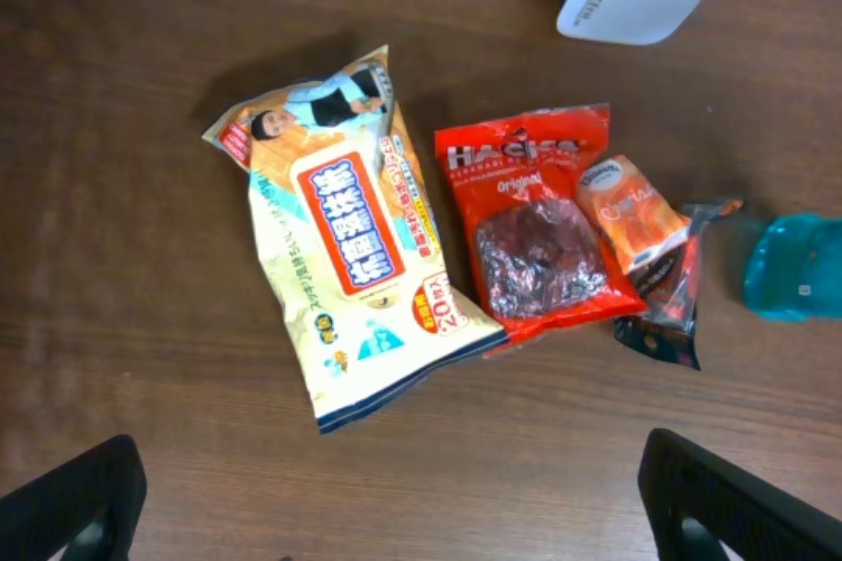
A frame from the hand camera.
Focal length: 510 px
Q1. Reading the photo right to left like a line of Arabic text, do you come to the bottle located at 819,275 before or after the photo's centre?
a: before
b: after
A1. a

Q2. After turning the image a quarter turn counterclockwise, would the yellow wet-wipe pack sit below or above the bottle located at 819,275?
a: below
b: above
A2. a

Q3. If you covered the right half of this photo with your hand, would most of the red candy bag located at 552,281 still be visible?
a: yes
b: no
A3. b

Q4. If you covered the half of the photo that doesn't show the red candy bag located at 552,281, which half would stay visible, left or right?
a: left
b: right
A4. b

